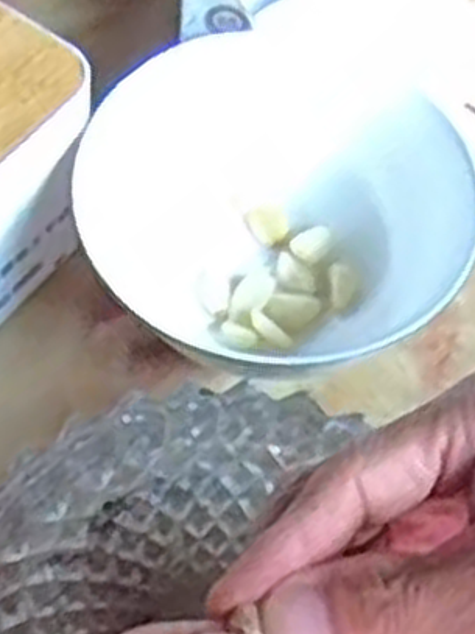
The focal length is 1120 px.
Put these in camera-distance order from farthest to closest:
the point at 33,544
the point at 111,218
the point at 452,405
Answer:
the point at 111,218 > the point at 33,544 > the point at 452,405

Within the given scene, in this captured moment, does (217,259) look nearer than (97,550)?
No

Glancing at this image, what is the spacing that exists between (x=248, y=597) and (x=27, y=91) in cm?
18.9

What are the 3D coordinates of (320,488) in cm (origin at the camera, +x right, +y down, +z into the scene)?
(2.0, 4.1, 28.2)

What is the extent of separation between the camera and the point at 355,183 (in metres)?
0.43

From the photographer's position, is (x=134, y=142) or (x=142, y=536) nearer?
(x=142, y=536)

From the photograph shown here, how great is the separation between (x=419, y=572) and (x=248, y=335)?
0.16 metres

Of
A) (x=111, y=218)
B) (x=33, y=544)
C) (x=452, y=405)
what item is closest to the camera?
(x=452, y=405)

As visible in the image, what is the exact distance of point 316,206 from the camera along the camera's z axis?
442 mm

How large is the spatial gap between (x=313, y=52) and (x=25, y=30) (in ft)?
0.40

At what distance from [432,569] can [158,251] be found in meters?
0.20

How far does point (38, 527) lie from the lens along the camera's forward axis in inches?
15.08

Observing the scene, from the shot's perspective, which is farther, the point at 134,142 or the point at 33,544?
the point at 134,142

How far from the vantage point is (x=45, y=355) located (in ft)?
1.42

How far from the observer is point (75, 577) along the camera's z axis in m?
0.38

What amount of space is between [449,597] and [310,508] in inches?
1.54

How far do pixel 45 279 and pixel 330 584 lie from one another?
206 millimetres

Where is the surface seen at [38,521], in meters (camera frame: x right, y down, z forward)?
(-0.065, 0.066, 0.384)

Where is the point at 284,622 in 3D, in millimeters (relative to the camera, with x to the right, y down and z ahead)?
(11, 70, 270)

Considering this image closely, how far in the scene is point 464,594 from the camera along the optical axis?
0.26 meters

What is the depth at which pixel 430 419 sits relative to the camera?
0.29 m

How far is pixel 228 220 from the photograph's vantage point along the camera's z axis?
44.3 cm

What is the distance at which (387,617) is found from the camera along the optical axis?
26.3cm
